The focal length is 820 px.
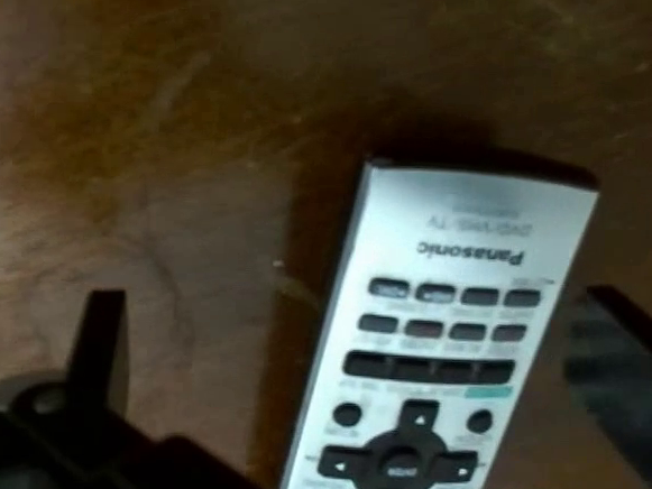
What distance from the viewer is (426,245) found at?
179 mm

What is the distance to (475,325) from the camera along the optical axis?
191mm

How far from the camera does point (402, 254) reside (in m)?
0.18

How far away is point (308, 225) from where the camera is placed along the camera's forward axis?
20.1 cm

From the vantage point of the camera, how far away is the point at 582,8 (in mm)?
198

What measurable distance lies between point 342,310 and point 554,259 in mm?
47

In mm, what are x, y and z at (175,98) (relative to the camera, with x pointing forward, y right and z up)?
(179, -33, 33)

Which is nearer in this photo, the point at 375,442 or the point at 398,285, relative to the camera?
the point at 398,285

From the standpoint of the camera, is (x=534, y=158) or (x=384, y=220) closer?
(x=384, y=220)

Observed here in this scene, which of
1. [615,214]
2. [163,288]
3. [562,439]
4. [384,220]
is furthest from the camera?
[562,439]

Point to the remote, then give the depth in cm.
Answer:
(448, 338), 19.2 cm

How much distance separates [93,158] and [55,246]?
0.91 inches

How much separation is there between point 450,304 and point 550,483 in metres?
0.10

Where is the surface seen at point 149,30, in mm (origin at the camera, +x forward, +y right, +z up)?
(171, -38, 46)

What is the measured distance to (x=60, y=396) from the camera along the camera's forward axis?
0.366ft

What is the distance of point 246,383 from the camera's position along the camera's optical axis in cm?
21.5

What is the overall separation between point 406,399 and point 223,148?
0.07 meters

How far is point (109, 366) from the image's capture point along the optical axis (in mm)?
124
